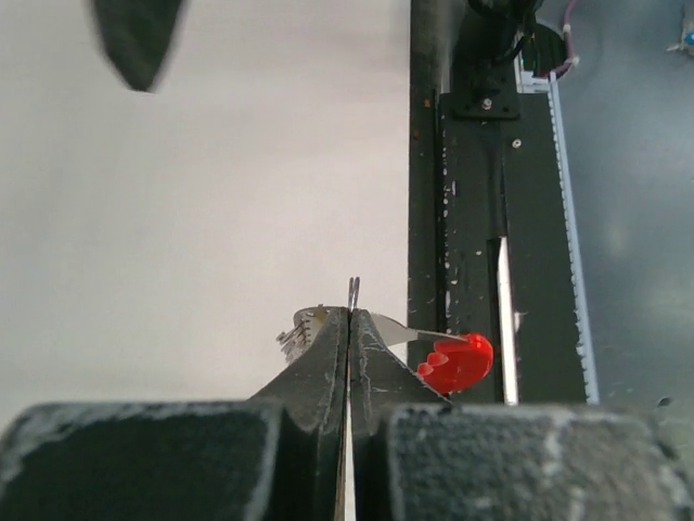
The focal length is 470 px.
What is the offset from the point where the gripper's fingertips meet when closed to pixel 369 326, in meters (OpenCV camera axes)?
(0.005, -0.001, -0.025)

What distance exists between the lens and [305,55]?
0.524 m

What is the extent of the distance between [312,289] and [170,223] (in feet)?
0.502

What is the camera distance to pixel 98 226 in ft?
1.471

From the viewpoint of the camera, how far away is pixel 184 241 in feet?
1.455

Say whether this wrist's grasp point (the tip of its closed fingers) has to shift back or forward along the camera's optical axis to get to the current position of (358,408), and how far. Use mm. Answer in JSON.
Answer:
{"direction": "back", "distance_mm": 74}

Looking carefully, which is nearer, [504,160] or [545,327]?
[545,327]

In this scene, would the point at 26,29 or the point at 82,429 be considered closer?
the point at 82,429

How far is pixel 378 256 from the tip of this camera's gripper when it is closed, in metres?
0.294

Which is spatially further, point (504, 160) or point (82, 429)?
point (504, 160)

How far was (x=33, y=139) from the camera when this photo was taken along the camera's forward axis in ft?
1.583

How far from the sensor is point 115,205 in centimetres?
45.6

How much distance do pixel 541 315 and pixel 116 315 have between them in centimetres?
38.1

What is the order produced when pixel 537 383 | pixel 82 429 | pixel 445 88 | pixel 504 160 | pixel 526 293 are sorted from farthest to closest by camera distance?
pixel 445 88, pixel 504 160, pixel 526 293, pixel 537 383, pixel 82 429

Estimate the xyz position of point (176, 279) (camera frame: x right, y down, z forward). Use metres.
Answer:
(-0.157, 0.018, 0.430)

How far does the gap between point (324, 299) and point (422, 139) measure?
0.685 ft

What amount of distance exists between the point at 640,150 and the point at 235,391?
466 millimetres

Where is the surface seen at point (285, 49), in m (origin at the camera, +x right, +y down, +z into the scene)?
(-0.069, -0.238, 0.527)

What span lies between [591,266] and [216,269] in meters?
0.350

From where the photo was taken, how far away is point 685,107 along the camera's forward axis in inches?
19.58

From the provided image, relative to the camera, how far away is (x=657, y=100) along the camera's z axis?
0.501 m

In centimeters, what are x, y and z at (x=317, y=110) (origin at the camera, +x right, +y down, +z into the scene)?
(-3.2, -16.0, 49.8)

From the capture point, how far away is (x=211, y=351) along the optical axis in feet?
1.336

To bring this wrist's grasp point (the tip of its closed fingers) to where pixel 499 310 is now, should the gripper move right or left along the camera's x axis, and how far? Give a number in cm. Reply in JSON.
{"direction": "right", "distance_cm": 13.6}

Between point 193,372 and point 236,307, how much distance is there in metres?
0.066

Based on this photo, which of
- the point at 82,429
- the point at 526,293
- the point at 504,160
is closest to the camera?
the point at 82,429

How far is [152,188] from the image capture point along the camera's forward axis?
46.3 cm
